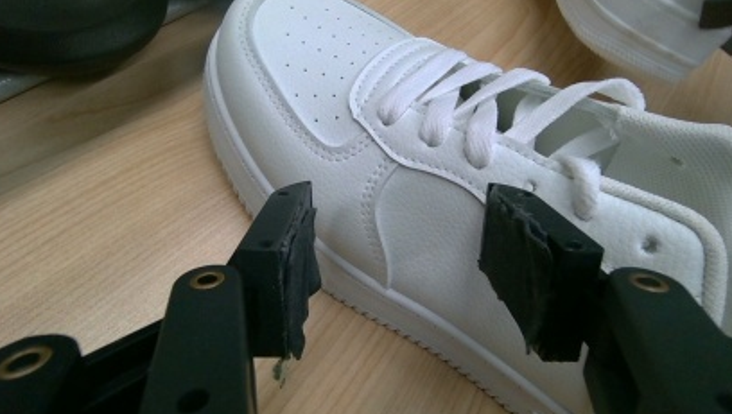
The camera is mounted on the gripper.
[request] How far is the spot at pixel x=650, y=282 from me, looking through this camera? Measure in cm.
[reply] Approx. 7.0 cm
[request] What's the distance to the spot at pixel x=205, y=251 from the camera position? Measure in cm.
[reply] Approx. 15.9 cm
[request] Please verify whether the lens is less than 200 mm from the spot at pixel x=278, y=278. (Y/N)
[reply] Y
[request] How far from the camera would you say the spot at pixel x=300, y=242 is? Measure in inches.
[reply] Approx. 3.4 in
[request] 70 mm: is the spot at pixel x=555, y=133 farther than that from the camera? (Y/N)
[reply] Y
